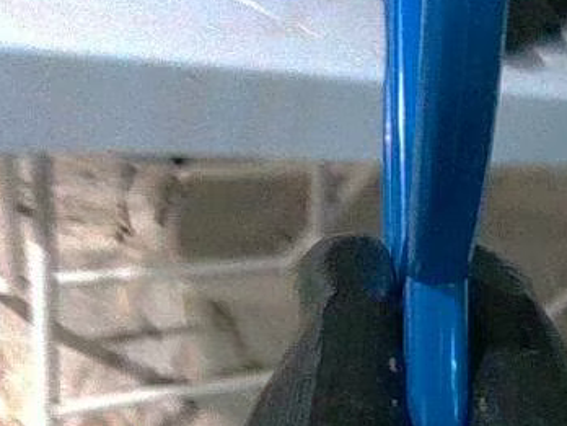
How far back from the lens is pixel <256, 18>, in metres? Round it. Around 0.32 metres.
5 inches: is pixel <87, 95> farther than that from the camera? Yes
